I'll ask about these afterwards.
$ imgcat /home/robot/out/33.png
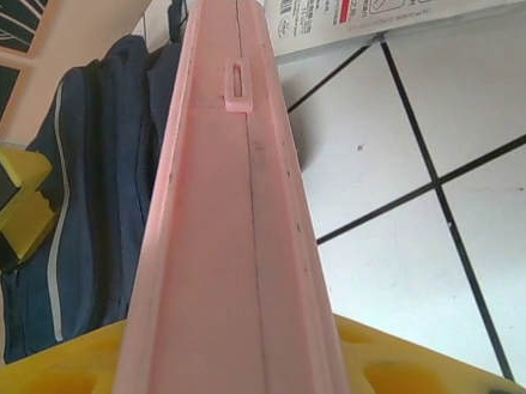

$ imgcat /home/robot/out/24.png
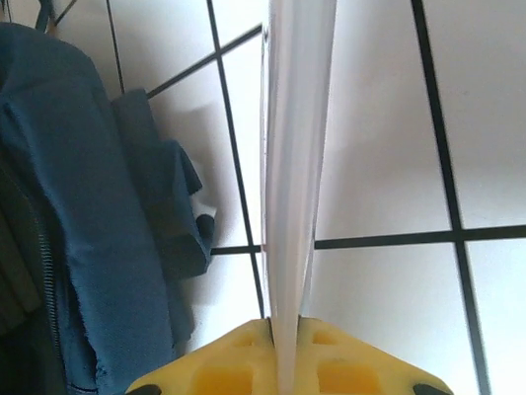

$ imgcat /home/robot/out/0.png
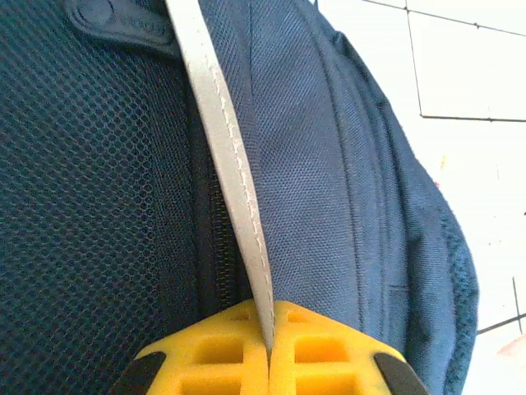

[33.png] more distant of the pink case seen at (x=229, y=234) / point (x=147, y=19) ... Point (x=147, y=19).
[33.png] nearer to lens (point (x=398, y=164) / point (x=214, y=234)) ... Point (x=214, y=234).
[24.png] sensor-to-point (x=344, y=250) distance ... 15.9 cm.
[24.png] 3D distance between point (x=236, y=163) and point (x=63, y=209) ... 8.1 cm.
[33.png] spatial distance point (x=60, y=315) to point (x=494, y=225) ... 29.4 cm.
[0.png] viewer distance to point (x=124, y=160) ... 9.4 cm.
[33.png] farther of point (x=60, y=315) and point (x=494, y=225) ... Point (x=60, y=315).
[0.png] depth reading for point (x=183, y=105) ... 10.2 cm.
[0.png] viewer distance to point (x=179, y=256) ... 9.8 cm.
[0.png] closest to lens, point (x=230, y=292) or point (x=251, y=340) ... Point (x=251, y=340).
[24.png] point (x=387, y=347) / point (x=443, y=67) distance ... 10.4 cm.
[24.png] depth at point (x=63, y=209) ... 17.0 cm.
